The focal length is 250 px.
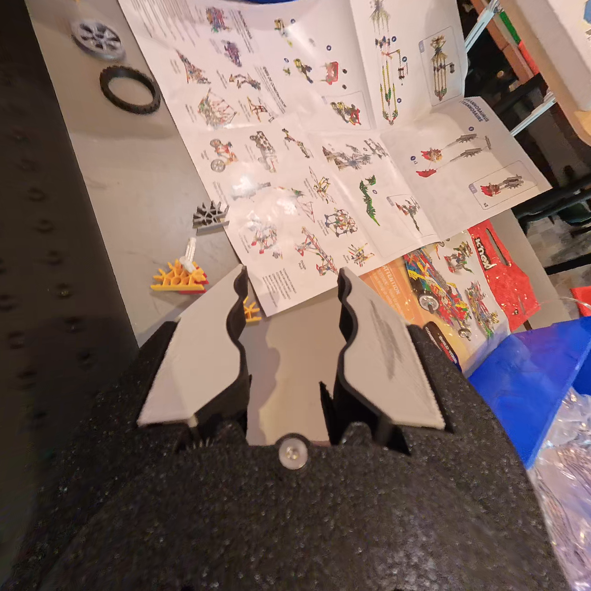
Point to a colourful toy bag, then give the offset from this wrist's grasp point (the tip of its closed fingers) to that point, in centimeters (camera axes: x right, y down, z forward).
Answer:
(464,281), offset (23.3, -0.5, 19.2)

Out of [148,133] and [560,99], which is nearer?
[148,133]

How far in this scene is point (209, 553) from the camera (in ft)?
0.128

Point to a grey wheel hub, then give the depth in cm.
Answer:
(97, 40), 21.6 cm

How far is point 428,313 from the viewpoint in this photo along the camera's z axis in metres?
0.293

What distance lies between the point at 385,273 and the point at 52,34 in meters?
0.363

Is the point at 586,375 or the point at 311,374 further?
the point at 586,375

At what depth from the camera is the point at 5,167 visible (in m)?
0.150

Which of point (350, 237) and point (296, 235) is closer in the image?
point (296, 235)

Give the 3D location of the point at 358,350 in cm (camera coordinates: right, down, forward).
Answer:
(2.0, 1.8, 8.1)

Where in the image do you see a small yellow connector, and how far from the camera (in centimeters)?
(252, 310), 20.8 centimeters

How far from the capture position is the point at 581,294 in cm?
231.0

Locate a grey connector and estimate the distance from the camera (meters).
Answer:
(209,215), 0.217 meters

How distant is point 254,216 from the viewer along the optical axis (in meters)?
0.237

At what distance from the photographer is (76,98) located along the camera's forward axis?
20.0 centimetres

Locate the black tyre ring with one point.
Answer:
(129, 89)

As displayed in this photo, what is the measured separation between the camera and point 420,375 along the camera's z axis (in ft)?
0.241

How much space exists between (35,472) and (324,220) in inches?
10.56

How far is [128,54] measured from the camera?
0.231 meters

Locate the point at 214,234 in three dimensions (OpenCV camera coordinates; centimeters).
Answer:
(-7.1, -5.4, 21.8)

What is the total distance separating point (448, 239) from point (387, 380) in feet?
1.179

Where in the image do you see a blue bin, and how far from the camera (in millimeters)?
(527,377), 236 millimeters

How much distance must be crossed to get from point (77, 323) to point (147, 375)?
0.111 meters
